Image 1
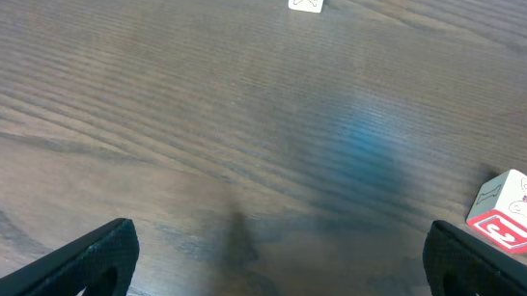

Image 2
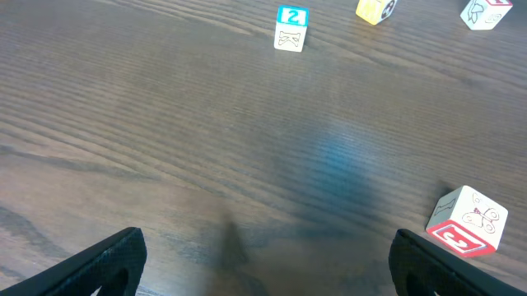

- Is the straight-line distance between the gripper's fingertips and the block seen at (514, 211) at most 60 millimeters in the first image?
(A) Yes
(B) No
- B
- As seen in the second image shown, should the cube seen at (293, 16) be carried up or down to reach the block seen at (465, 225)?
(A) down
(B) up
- A
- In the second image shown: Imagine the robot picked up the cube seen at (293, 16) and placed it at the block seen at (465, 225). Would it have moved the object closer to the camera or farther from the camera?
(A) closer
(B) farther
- A
